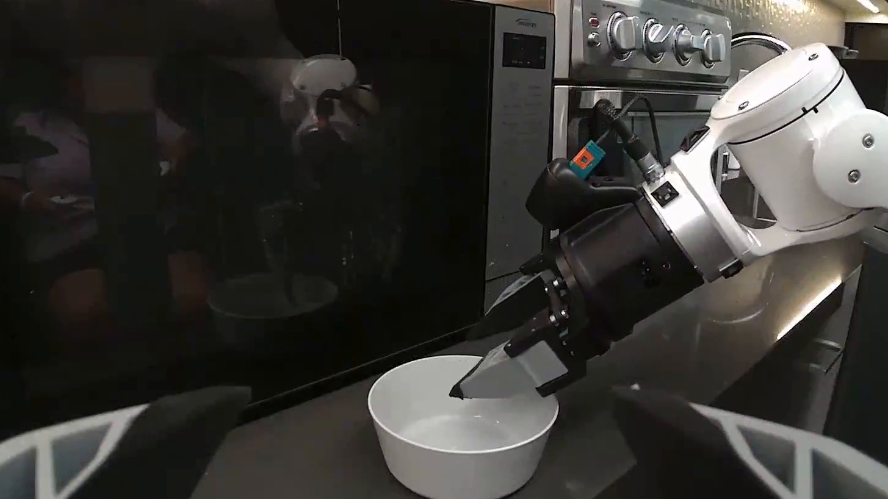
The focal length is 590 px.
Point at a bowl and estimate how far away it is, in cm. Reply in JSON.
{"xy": [454, 454], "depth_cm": 32.1}
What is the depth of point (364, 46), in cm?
41.9
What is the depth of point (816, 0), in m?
2.242
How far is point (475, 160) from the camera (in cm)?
51.4
